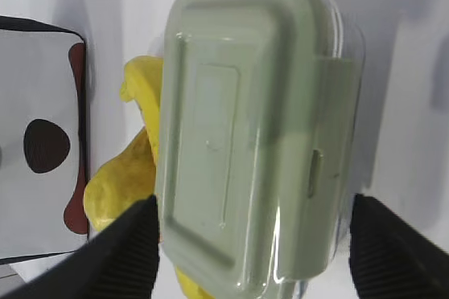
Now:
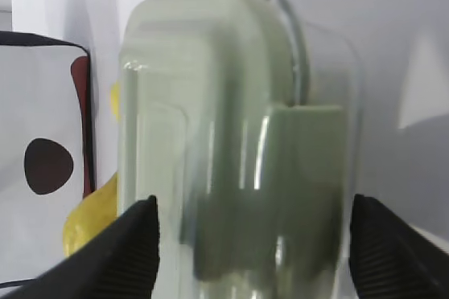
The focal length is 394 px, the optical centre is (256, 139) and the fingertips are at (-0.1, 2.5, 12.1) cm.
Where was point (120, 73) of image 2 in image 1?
[167, 44]
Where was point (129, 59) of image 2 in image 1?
[179, 31]
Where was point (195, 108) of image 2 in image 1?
[249, 65]
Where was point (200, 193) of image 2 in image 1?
[251, 128]
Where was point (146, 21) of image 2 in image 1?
[197, 1]
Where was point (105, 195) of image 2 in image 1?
[125, 159]
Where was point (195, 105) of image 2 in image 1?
[249, 64]
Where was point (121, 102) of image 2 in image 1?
[167, 68]
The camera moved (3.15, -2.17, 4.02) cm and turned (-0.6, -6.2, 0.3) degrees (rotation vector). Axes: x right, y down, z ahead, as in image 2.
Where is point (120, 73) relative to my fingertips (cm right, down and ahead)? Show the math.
Same point in image 1: (167, 44)
Lens distortion: small
With the camera's turn undone = (167, 44) rotated by (0.6, 6.2, -0.3) degrees = (210, 42)
Shift in x = 210 − 120 = 90 px
Pixels from centre = 210 − 256 = -46 px
Depth = (focal length × move right − pixels from centre × move ahead) / shift = (394 × 3.15 − (-46) × 4.02) / 90 = (1241.1 − (-184.92)) / 90 = 1426.02 / 90 = 15.8 cm
Right of the camera = (x − centre x) × depth / focal length = (120 − 256) × 15.8 / 394 = -5.5 cm
Down from the camera = (y − centre y) × depth / focal length = (73 − 139) × 15.8 / 394 = -2.6 cm
From the fingertips = (right, down, depth) − fingertips = (-5.5, -2.6, 15.8) − (-0.1, 2.5, 12.1) = (-5.4, -5.1, 3.7) cm
Between the fingers? no
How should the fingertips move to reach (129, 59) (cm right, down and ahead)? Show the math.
Same point in image 1: (179, 31)
Lens distortion: small
With the camera's turn undone = (179, 31) rotated by (0.6, 6.2, -0.3) degrees = (222, 29)
Shift in x = 222 − 129 = 93 px
Pixels from centre = 222 − 256 = -34 px
Depth = (focal length × move right − pixels from centre × move ahead) / shift = (394 × 3.15 − (-34) × 4.02) / 93 = (1241.1 − (-136.68)) / 93 = 1377.78 / 93 = 14.8 cm
Right of the camera = (x − centre x) × depth / focal length = (129 − 256) × 14.8 / 394 = -4.8 cm
Down from the camera = (y − centre y) × depth / focal length = (59 − 139) × 14.8 / 394 = -3.0 cm
From the fingertips = (right, down, depth) − fingertips = (-4.8, -3.0, 14.8) − (-0.1, 2.5, 12.1) = (-4.7, -5.5, 2.7) cm
Between the fingers? no
